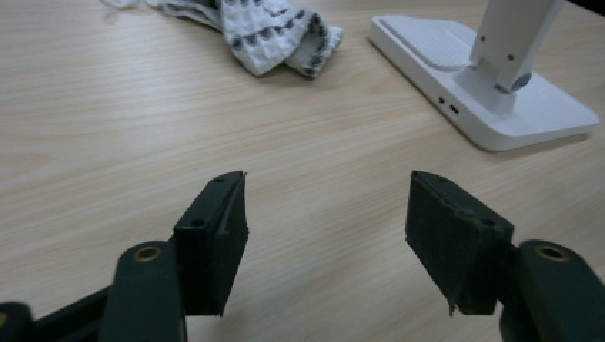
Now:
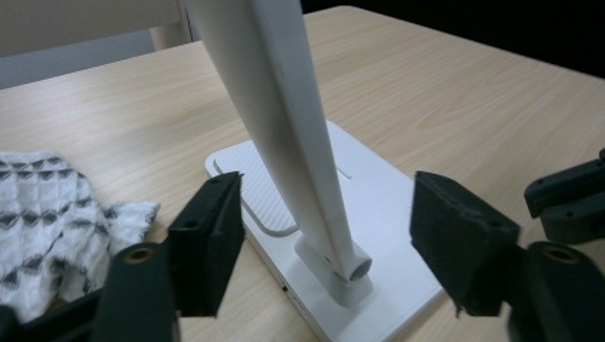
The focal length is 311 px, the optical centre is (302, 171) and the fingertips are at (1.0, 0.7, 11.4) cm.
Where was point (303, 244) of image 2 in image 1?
[465, 72]
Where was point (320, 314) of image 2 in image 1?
[476, 111]
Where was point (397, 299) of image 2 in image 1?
[530, 122]
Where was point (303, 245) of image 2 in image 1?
[464, 73]
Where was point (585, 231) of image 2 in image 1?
out of view
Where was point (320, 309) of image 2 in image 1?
[476, 110]
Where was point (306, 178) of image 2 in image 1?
out of view
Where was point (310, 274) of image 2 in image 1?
[465, 92]
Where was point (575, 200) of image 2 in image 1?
out of view
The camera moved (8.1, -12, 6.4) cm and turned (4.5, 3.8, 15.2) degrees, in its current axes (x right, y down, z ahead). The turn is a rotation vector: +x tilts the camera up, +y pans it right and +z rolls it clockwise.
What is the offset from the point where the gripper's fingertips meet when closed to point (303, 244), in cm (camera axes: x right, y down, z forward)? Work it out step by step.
In image 1: (465, 72)
Lens distortion: small
Corrected for the turn = (465, 72) rotated by (-4.5, -3.8, -15.2) degrees = (410, 66)
Shift in y = 66 - 244 = -178 px
Pixels from centre = 66 - 171 = -105 px
Depth = (focal length * move down - pixels from centre * move ahead) / shift = (311 * (-12) - (-105) * 6.4) / (-178) = (-3732 - (-672)) / (-178) = -3060 / (-178) = 17.2 cm
Right of the camera = (x - centre x) * depth / focal length = (303 - 302) * 17.2 / 311 = 0.1 cm
Down from the camera = (y - centre y) * depth / focal length = (244 - 171) * 17.2 / 311 = 4.0 cm
Offset = (right, down, depth) - fingertips = (0.1, 4.0, 17.2) - (1.0, 0.7, 11.4) = (-0.9, 3.3, 5.8) cm
Is that point where the fingertips would close? no
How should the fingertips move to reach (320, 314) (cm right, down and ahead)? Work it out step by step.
In image 1: (476, 111)
Lens distortion: small
Corrected for the turn = (476, 111) rotated by (-4.5, -3.8, -15.2) degrees = (430, 99)
Shift in y = 99 - 314 = -215 px
Pixels from centre = 99 - 171 = -72 px
Depth = (focal length * move down - pixels from centre * move ahead) / shift = (311 * (-12) - (-72) * 6.4) / (-215) = (-3732 - (-460.8)) / (-215) = -3271.2 / (-215) = 15.2 cm
Right of the camera = (x - centre x) * depth / focal length = (320 - 302) * 15.2 / 311 = 0.9 cm
Down from the camera = (y - centre y) * depth / focal length = (314 - 171) * 15.2 / 311 = 7.0 cm
Offset = (right, down, depth) - fingertips = (0.9, 7.0, 15.2) - (1.0, 0.7, 11.4) = (-0.1, 6.3, 3.8) cm
Is that point where the fingertips would close? no
